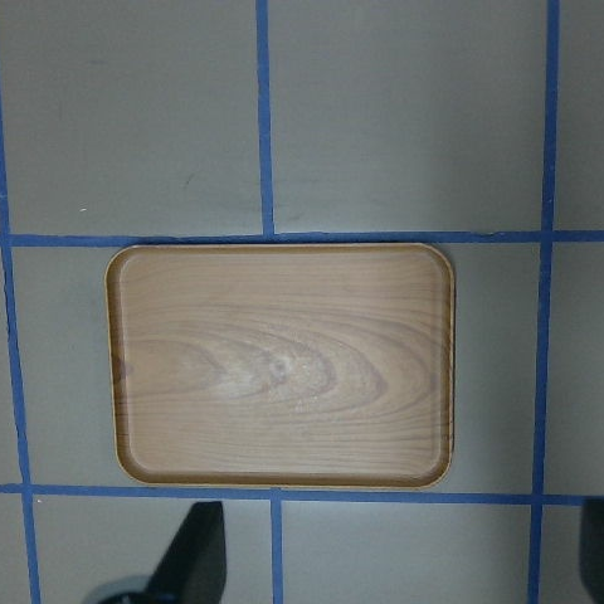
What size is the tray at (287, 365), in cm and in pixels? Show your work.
Real size ~ 31.4 cm
Edges: (111, 366), (452, 366)
Size in the image = 452 - 111 = 341 px
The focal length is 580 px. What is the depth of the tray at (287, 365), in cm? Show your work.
Distance from the camera = focal length * real size / size in the image = 580 * 31.4 / 341 = 53.4 cm
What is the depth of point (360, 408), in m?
0.533
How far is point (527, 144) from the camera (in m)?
0.497
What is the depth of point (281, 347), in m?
0.530
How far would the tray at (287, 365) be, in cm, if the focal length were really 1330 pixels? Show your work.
Distance from the camera = focal length * real size / size in the image = 1330 * 31.4 / 341 = 122.5 cm
